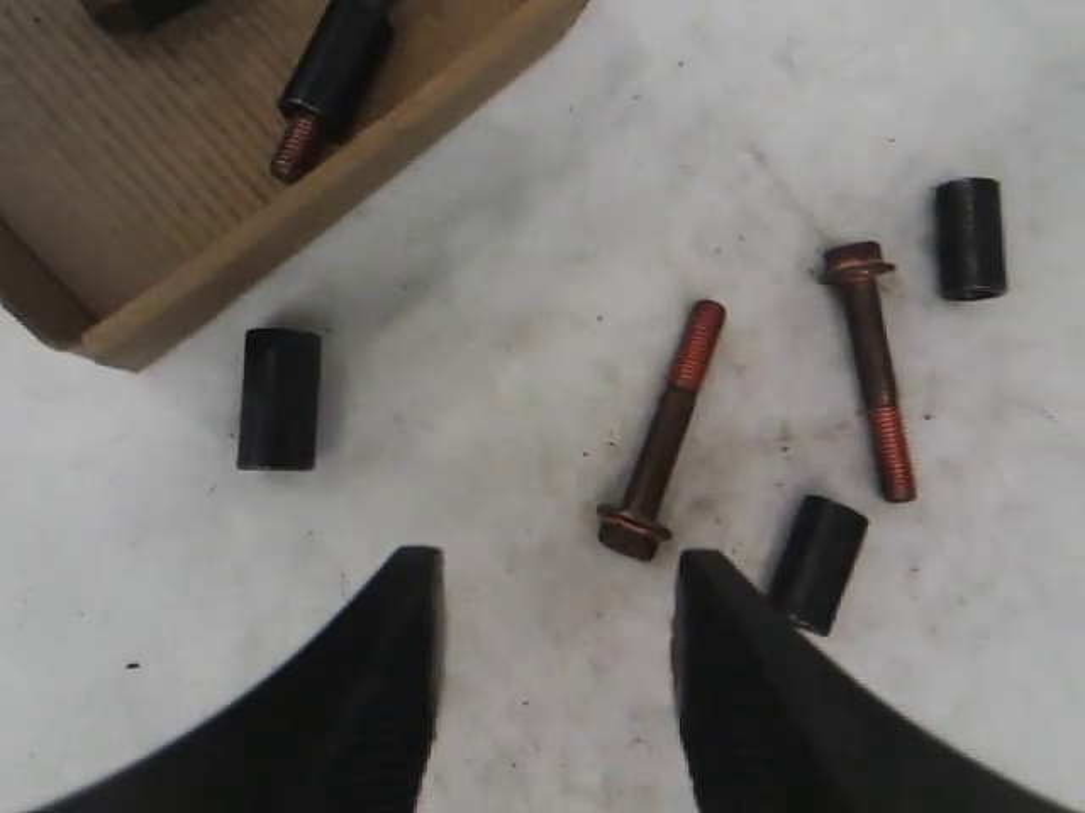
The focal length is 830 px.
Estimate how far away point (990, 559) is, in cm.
24.9
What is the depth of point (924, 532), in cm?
24.6
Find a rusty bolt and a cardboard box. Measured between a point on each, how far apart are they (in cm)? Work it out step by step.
Rusty bolt: at (853, 266), depth: about 24.1 cm
Cardboard box: at (144, 212), depth: about 21.4 cm
Gap across the image: about 19.0 cm
Depth gap = 24.1 - 21.4 = 2.7 cm
Total distance = sqrt(gap across the image^2 + depth gap^2) = sqrt(19.0^2 + 2.7^2) = 19.2 cm
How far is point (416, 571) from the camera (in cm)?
10.5
